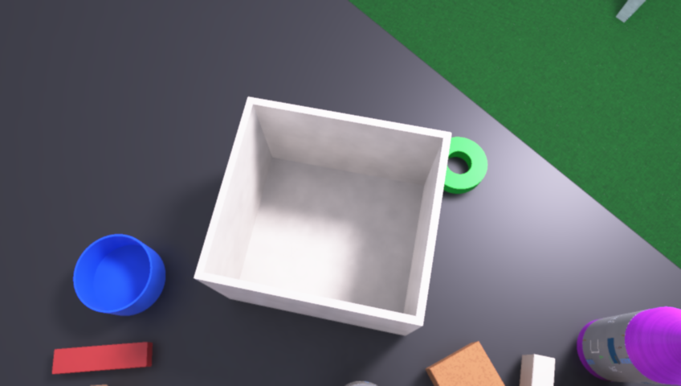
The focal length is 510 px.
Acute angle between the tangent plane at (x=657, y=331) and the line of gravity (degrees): 31
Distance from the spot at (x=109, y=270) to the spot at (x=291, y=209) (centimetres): 23
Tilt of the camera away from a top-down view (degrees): 19
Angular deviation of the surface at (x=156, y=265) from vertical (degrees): 1
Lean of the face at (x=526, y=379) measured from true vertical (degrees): 0
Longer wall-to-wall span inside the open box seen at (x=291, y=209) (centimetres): 20
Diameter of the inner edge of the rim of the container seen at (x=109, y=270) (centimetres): 8
